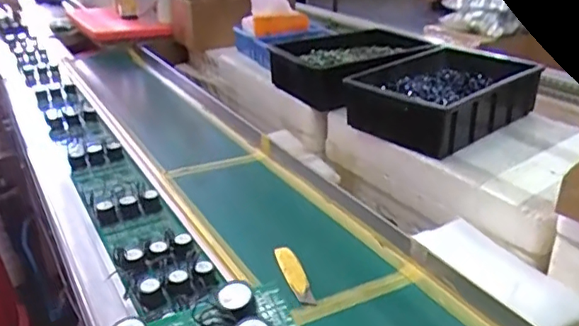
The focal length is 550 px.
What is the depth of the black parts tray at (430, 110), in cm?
91.0
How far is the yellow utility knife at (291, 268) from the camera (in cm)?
63.7
